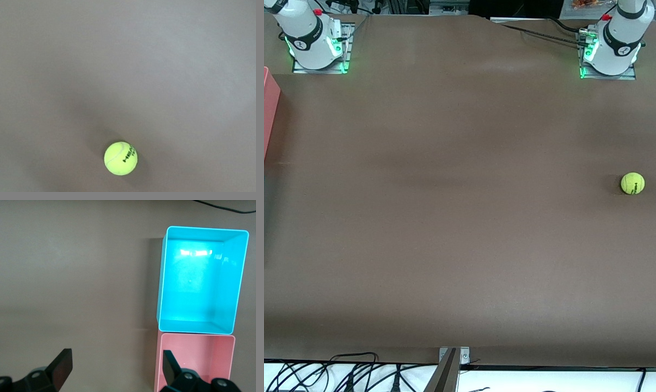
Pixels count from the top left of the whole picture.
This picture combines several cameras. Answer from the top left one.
Question: How wide is the ball near (120, 158), for grasping purposes? A rough figure will do. Spell it out.
Answer: seven centimetres

